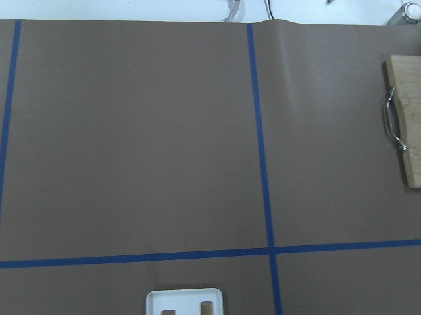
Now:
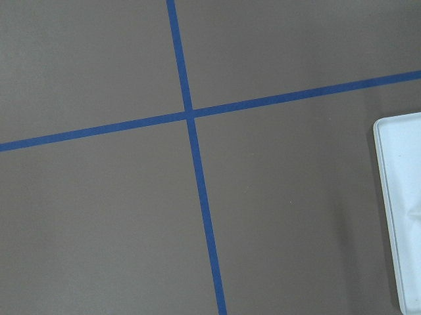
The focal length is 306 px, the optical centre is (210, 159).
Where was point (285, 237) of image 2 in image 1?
out of view
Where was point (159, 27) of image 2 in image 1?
out of view
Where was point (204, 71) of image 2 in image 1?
[16, 228]
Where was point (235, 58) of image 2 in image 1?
[45, 220]
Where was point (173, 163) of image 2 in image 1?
out of view
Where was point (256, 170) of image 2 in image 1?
out of view
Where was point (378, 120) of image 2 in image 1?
[152, 292]
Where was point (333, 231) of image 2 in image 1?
out of view
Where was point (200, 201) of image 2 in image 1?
out of view
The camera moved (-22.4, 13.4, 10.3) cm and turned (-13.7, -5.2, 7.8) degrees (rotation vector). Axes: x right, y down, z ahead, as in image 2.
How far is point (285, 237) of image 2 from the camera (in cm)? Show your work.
Match in image 1: out of view, so can't triangulate
Depth ≈ 37.4 cm
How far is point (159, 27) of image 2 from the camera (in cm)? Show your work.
Match in image 1: out of view, so can't triangulate
Depth ≈ 38.1 cm
